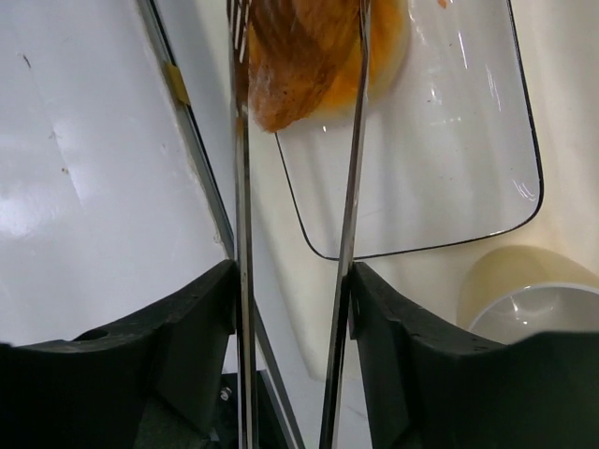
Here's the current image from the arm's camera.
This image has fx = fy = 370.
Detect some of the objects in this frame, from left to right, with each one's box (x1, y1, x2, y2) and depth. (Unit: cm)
white enamel tray: [0, 0, 225, 345]; 36.7 cm
white enamel tray: [278, 0, 542, 258]; 23.8 cm
cream cup: [457, 246, 599, 344]; 16.2 cm

